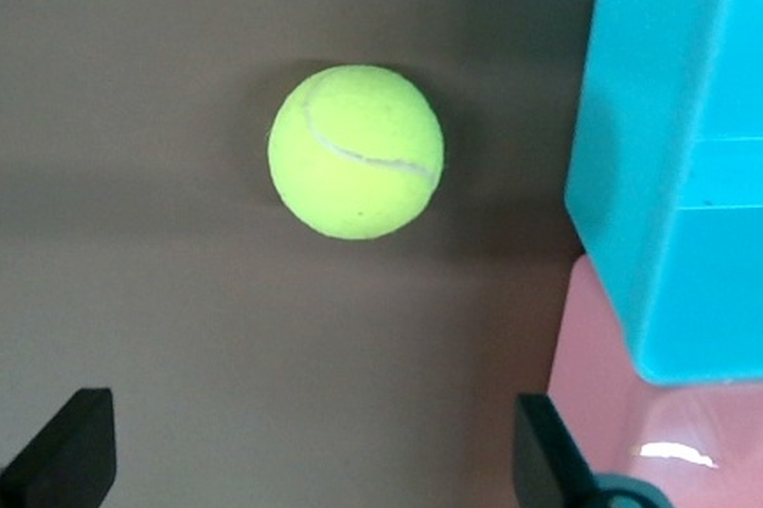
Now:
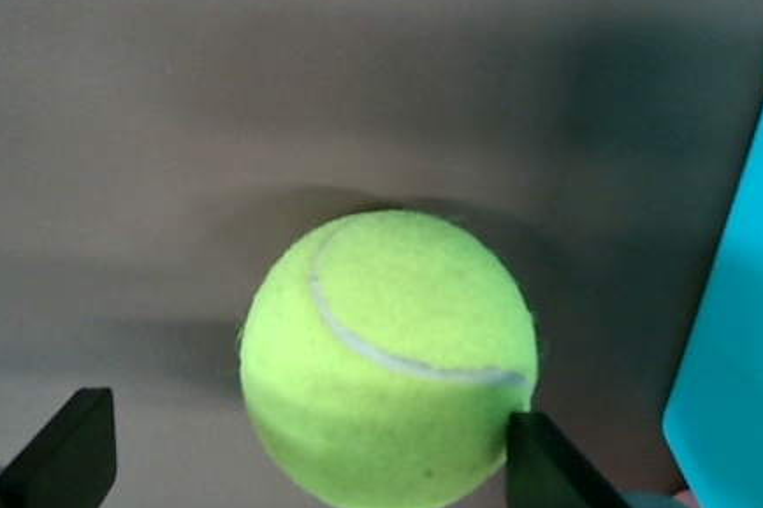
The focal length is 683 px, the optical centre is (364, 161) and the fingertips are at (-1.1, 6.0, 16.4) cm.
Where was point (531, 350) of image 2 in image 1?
[437, 155]
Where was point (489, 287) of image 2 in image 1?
[407, 116]
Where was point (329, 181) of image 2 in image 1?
[317, 56]
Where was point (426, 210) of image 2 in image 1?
[380, 66]
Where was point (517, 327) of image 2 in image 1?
[424, 141]
